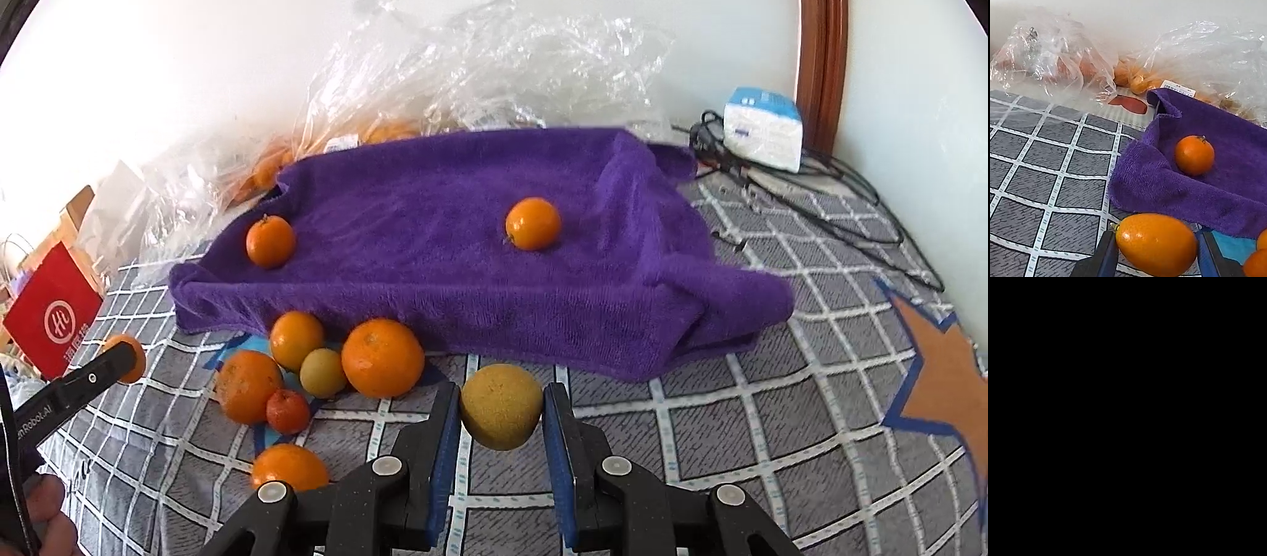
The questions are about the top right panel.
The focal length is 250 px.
Side to side, the width of the oblong orange fruit seen at (1156, 245) is about 4 cm.
The distance from the camera to the oblong orange fruit seen at (1156, 245) comes out to 10 cm.
